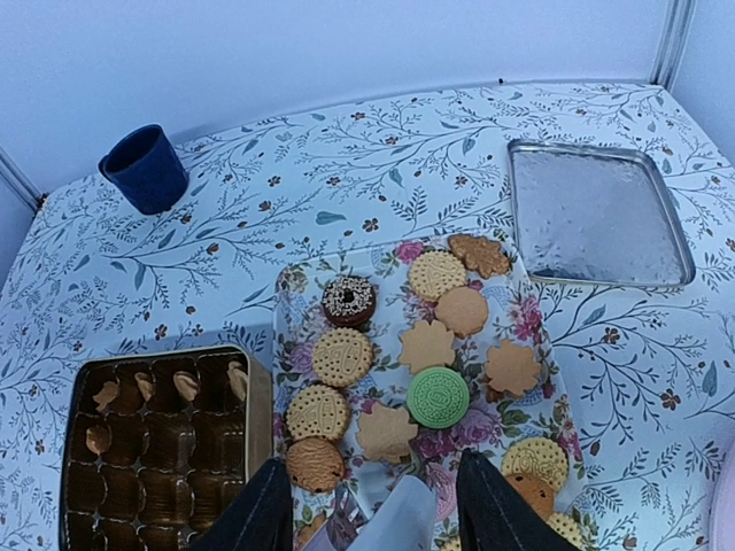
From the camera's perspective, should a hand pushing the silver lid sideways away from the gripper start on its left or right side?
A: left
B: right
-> A
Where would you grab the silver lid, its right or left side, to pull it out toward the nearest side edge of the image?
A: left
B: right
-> B
